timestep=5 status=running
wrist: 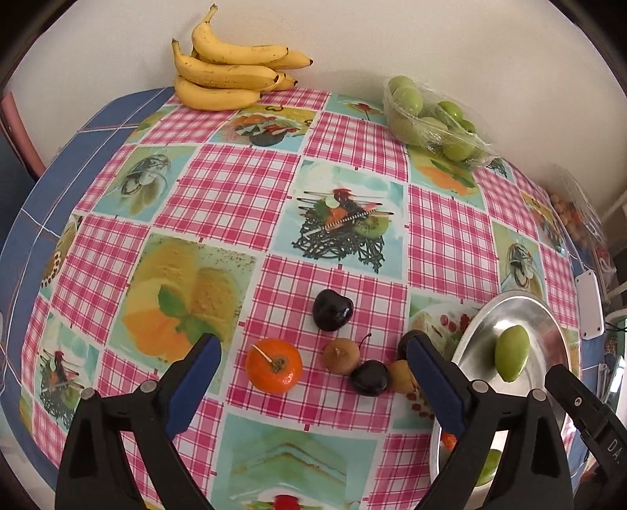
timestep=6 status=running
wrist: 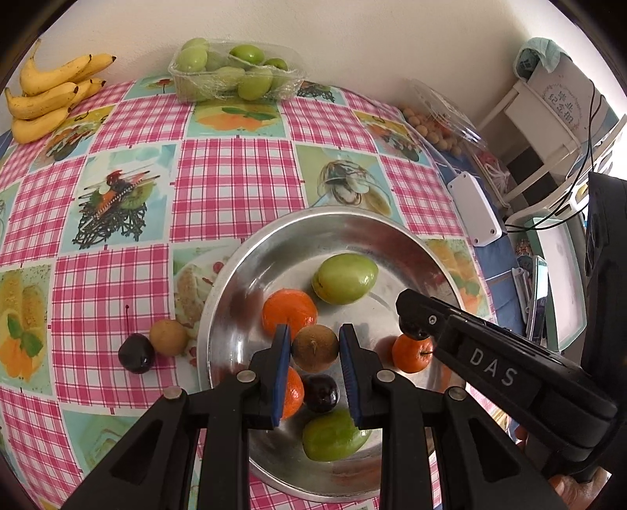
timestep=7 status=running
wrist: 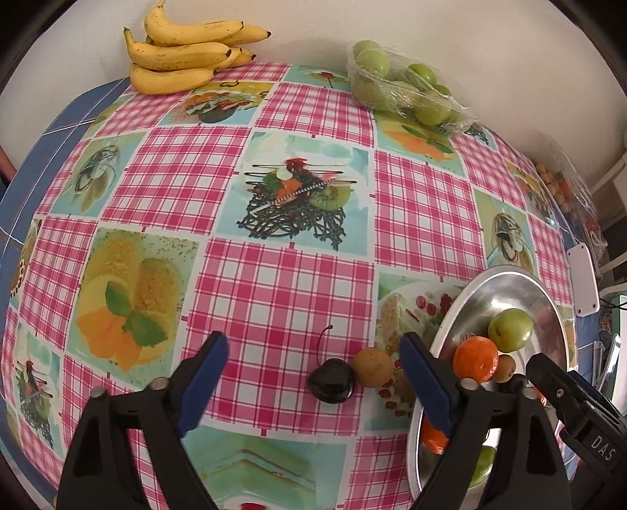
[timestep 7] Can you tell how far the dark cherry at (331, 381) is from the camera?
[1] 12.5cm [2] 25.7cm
[1]
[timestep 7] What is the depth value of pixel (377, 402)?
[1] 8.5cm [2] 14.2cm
[2]
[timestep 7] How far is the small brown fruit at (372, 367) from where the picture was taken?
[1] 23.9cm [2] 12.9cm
[2]
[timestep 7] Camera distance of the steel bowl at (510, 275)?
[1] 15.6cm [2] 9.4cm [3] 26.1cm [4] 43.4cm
[1]
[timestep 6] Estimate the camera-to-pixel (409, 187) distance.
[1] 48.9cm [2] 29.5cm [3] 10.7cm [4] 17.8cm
[2]
